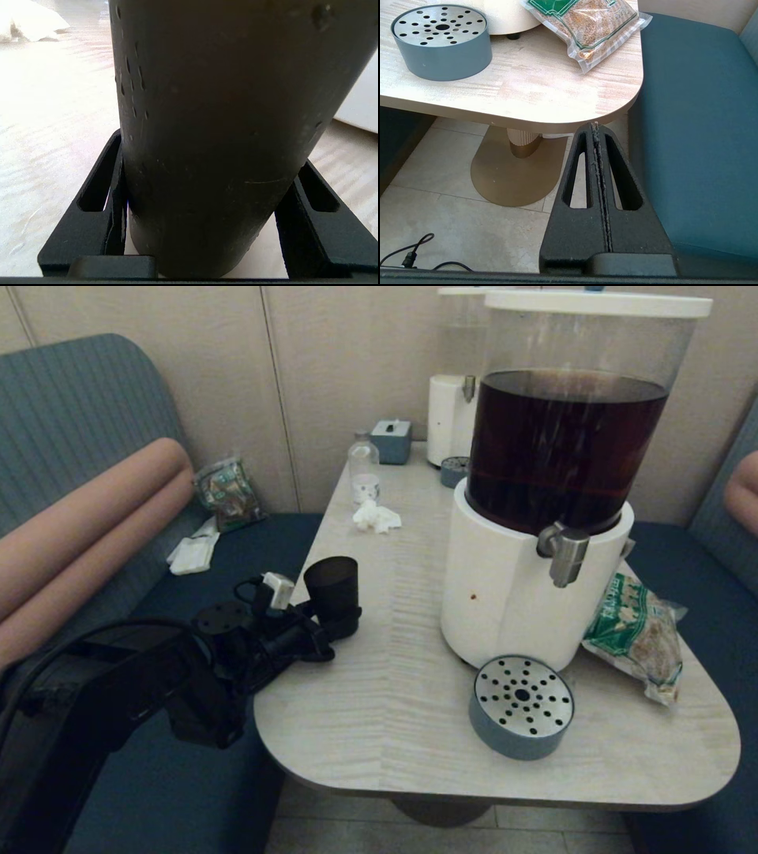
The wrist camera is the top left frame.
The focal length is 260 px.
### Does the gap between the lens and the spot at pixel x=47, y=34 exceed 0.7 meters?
no

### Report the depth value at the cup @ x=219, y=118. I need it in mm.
about 49 millimeters

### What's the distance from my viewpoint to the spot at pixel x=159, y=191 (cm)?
about 6.7 centimeters

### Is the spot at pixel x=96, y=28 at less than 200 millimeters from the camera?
no

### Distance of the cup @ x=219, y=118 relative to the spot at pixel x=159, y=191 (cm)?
about 2.9 centimeters

